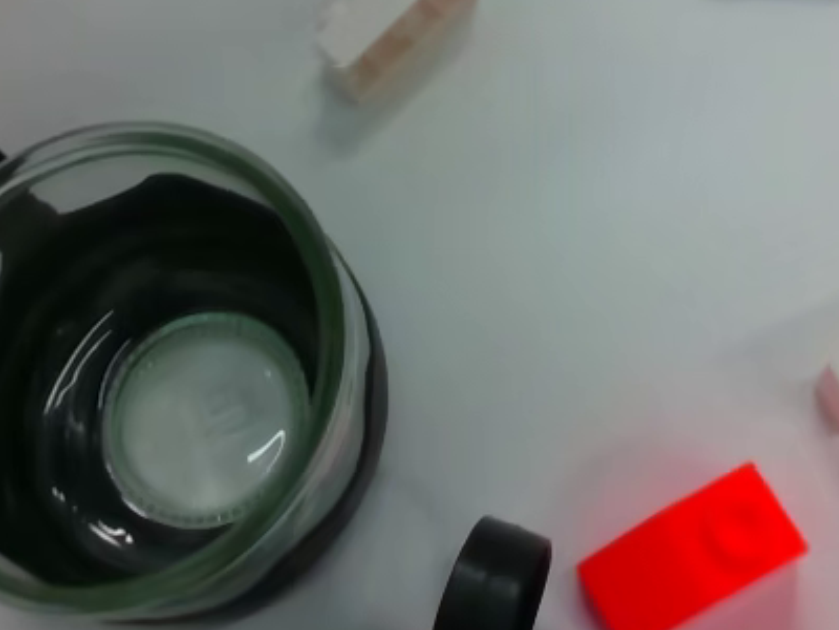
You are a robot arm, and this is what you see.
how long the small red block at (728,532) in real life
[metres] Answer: Around 0.032 m
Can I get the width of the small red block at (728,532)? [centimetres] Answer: Around 1.5 cm
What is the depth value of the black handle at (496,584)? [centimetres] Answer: Around 17.5 cm
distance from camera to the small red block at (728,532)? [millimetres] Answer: Around 197 mm
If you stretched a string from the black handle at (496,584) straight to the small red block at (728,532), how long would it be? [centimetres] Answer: Around 4.4 cm
